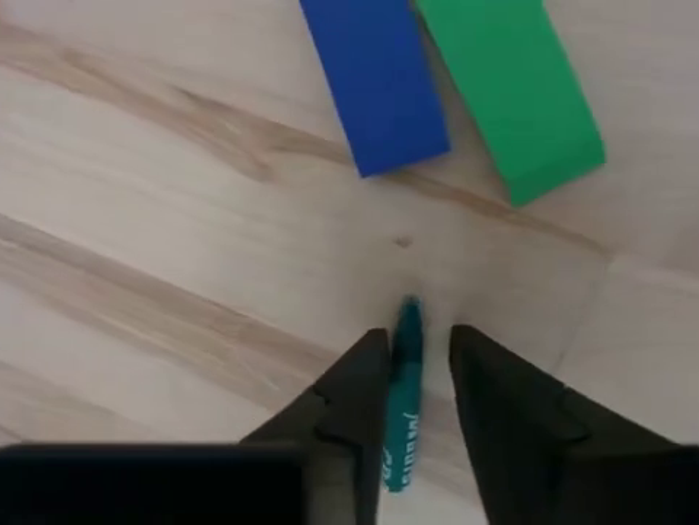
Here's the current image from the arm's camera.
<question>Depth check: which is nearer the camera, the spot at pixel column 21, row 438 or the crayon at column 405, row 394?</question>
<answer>the crayon at column 405, row 394</answer>
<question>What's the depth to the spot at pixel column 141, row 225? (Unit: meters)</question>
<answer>0.105 m</answer>
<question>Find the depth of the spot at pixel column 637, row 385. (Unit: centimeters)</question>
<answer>9.1 cm</answer>
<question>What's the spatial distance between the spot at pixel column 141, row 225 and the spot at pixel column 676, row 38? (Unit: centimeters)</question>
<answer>10.7 cm</answer>
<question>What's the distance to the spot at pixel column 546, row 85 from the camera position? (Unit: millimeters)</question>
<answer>75 mm</answer>
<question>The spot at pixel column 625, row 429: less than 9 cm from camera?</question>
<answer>yes</answer>
